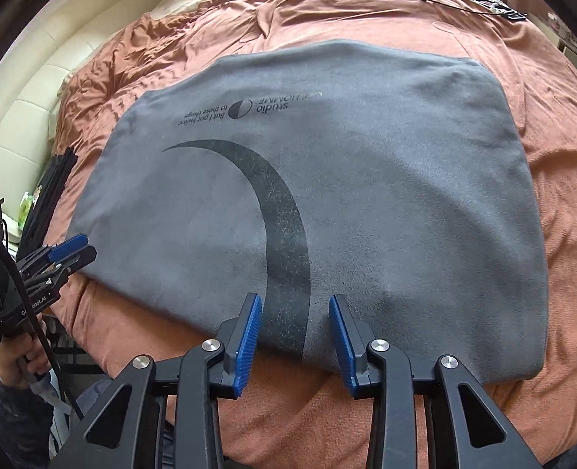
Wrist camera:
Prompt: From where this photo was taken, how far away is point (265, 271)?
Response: 145 mm.

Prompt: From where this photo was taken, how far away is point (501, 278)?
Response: 99 mm.

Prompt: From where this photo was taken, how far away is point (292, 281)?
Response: 138 mm.

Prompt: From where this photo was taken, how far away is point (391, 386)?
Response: 59 mm.

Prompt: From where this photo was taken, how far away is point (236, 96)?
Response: 224 mm.

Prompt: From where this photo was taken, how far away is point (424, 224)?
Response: 127 mm.

